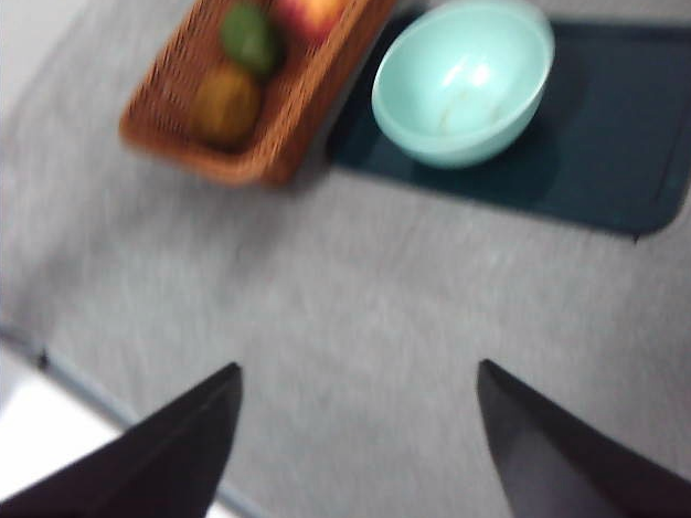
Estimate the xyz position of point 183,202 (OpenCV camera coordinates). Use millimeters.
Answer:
(-155, -54, 483)

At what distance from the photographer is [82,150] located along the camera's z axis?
0.584 m

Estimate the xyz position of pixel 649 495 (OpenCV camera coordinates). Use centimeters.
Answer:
(4.2, 3.2, 6.7)

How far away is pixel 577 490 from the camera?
0.248ft

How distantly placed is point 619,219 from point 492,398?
25.3 cm

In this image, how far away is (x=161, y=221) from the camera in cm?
48.5

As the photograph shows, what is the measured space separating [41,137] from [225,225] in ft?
1.142

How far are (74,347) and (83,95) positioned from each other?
0.340 metres

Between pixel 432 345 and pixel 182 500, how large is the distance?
25.6cm

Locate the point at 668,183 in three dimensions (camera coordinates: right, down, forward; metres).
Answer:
(0.202, -0.047, 0.307)

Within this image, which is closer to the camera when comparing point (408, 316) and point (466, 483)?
point (466, 483)

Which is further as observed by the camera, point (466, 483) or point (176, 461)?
point (466, 483)

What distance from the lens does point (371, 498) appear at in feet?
1.016

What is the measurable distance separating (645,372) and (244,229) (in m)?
0.317

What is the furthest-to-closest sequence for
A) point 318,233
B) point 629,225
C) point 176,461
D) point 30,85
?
point 30,85 > point 318,233 > point 629,225 > point 176,461

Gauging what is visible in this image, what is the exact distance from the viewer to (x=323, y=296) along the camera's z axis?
0.380 meters

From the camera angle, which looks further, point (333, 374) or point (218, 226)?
point (218, 226)

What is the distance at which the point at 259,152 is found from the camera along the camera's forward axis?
1.240 feet

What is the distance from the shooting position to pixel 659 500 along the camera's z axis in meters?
0.066

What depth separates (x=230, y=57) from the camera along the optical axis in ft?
1.543

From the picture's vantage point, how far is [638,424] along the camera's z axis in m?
0.269

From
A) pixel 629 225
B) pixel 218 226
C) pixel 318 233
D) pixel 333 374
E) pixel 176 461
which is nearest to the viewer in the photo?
pixel 176 461

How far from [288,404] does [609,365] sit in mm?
210
